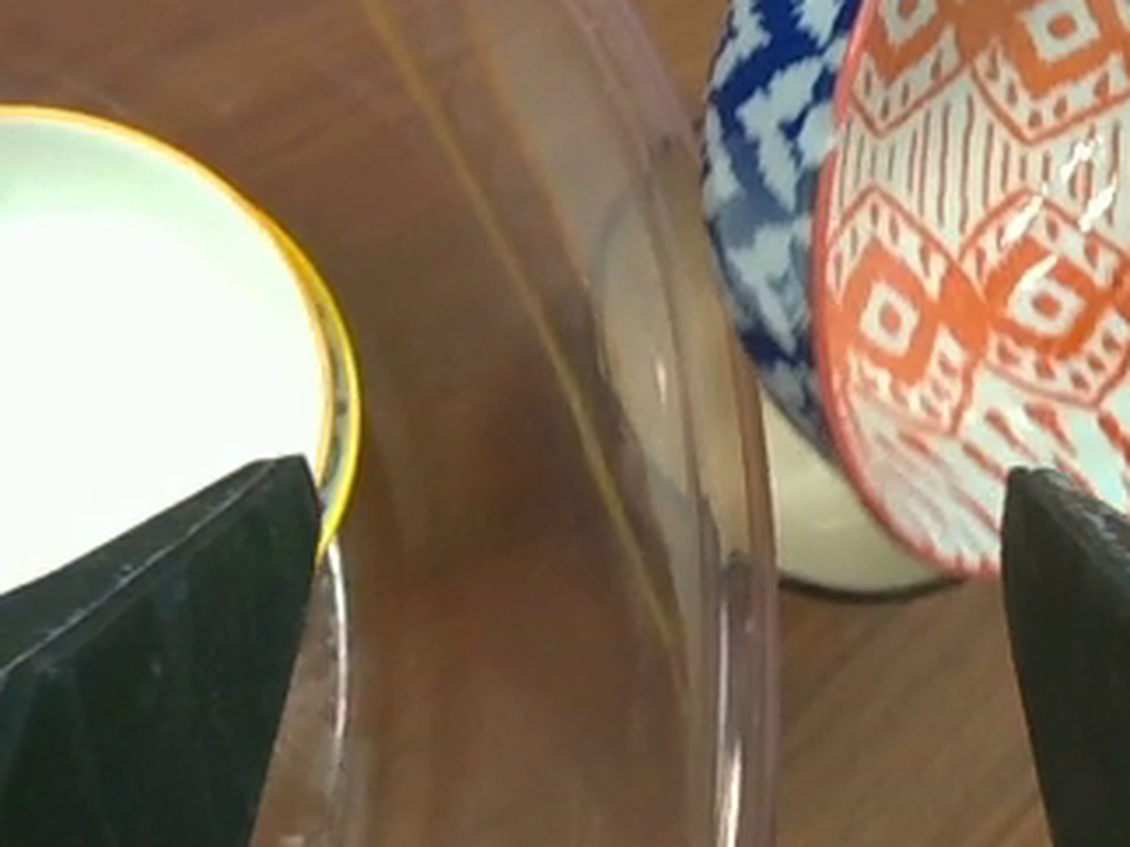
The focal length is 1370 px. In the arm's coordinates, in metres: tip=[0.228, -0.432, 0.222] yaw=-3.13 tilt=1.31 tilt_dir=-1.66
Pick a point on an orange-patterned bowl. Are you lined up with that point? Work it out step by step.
Orange-patterned bowl: pixel (1093, 103)
Going straight down, the gripper lands at: (380, 750)
Offset right in the image ≈ 0.073 m
Offset up in the image ≈ 0.076 m
Image right, in the arm's axes = (cos(yaw), sin(yaw)) = (cos(-3.13), sin(-3.13)) = (-1.000, -0.012)
Image up, in the arm's axes = (-sin(yaw), cos(yaw)) = (0.012, -1.000)
Move = offset right × image right + offset up × image up = 0.073 × (-1.000, -0.012) + 0.076 × (0.012, -1.000) = (-0.072, -0.077) m
New position = tip + move = (0.228, -0.432) + (-0.072, -0.077) = (0.156, -0.509) m
Length of the move = √((-0.072)² + (-0.077)²) = 0.105 m
Lined up (within 0.02 m)? 0.105 ≥ 0.02, so no
